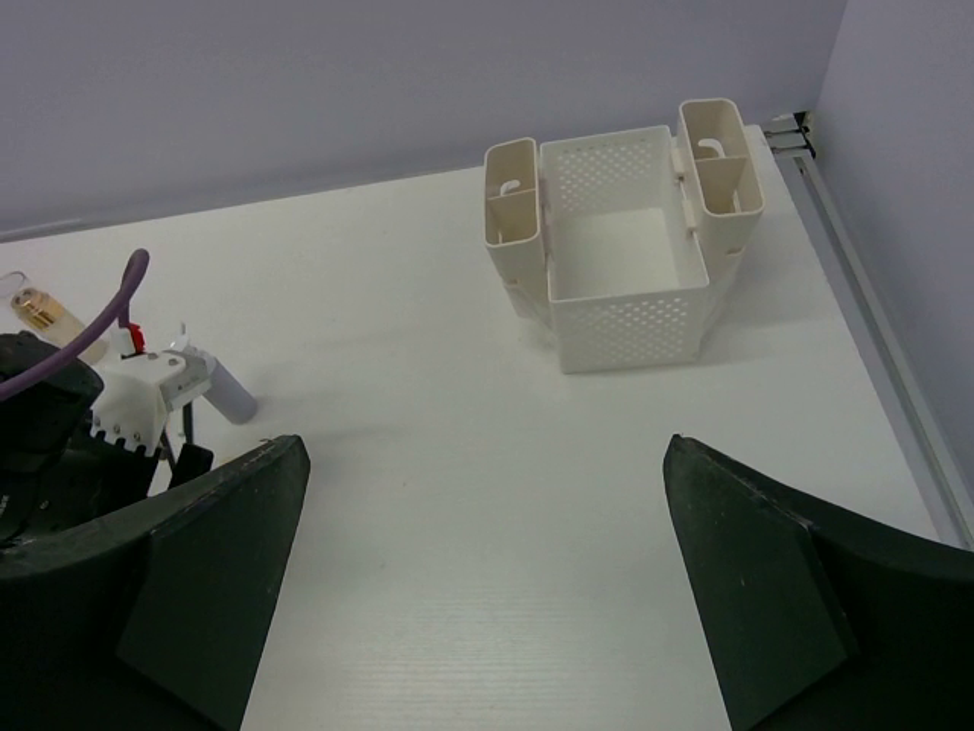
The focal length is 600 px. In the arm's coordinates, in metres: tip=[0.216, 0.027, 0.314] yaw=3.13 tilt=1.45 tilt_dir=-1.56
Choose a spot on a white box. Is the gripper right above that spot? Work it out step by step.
White box: pixel (632, 322)
Spot straight below the gripper: (573, 651)
Error right in the image ≈ 0.067 m
Error up in the image ≈ 0.224 m
Image right, in the arm's axes = (cos(yaw), sin(yaw)) = (cos(3.13), sin(3.13)) = (-1.000, 0.012)
Image up, in the arm's axes = (-sin(yaw), cos(yaw)) = (-0.012, -1.000)
Move = error right × image right + error up × image up = 0.067 × (-1.000, 0.012) + 0.224 × (-0.012, -1.000) = (-0.070, -0.223) m
New position = tip + move = (0.216, 0.027) + (-0.070, -0.223) = (0.146, -0.196) m
Length of the move = √((-0.070)² + (-0.223)²) = 0.234 m
Lined up (within 0.02 m)? 0.234 ≥ 0.02, so no
